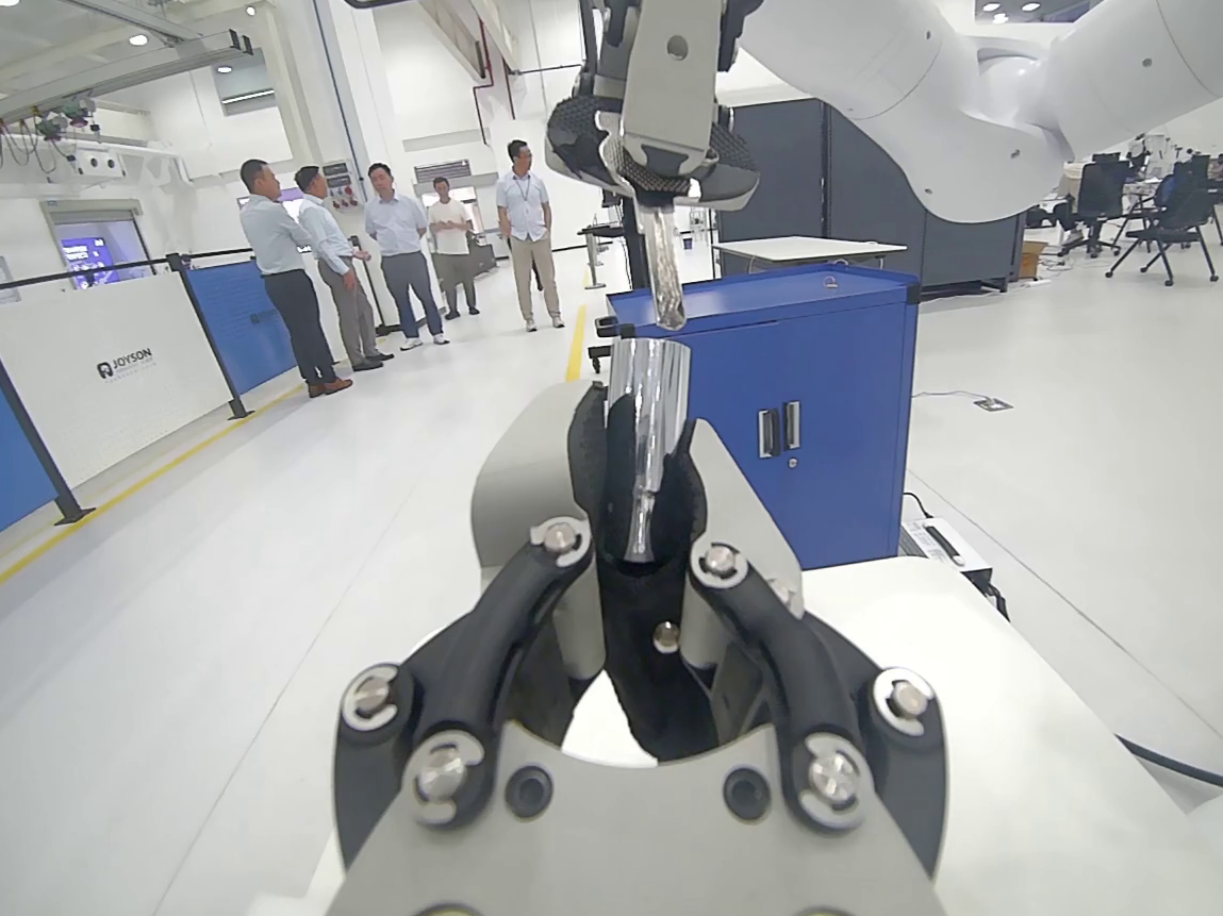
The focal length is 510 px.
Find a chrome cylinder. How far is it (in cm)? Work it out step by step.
Position in the image: (647, 368)
Endpoints: (637, 561), (651, 339)
Apparent size = √((651 − 637)² + (561 − 339)²) = 222 px
Real size ≈ 5.0 cm
Depth = focal length × real size ÷ apparent size = 510 × 5.0 ÷ 222 = 11.5 cm
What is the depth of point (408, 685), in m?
0.073
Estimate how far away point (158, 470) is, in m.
2.901
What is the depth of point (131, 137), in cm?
494.4
